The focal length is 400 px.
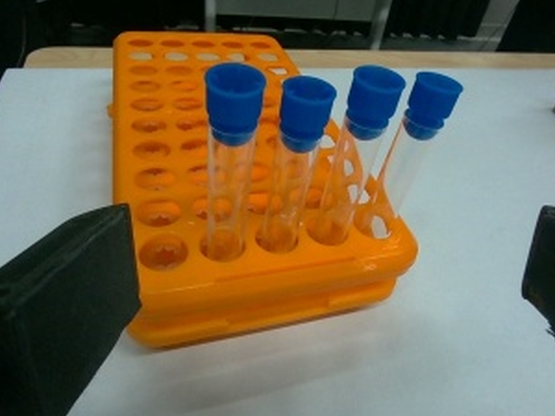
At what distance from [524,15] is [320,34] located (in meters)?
1.091

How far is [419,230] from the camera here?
0.821 ft

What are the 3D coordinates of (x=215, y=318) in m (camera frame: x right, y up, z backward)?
(-0.025, -0.045, -0.165)

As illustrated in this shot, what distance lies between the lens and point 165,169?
19.1cm

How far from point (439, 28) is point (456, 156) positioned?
2.478m

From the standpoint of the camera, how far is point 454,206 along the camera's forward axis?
27.2 centimetres

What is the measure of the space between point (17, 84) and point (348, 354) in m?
0.322

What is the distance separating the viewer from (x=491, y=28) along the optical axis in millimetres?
2527

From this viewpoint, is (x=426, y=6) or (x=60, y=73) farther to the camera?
(x=426, y=6)

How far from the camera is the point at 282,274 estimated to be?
15.6 centimetres

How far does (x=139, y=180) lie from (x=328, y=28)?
226.0cm

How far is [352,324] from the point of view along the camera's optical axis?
194mm

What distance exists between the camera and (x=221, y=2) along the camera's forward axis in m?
1.603

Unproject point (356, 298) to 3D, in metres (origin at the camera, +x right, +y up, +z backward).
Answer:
(0.036, -0.041, -0.183)

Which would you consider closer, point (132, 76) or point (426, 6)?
point (132, 76)

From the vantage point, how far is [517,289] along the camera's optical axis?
22.3 centimetres

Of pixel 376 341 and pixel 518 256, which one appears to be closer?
pixel 376 341
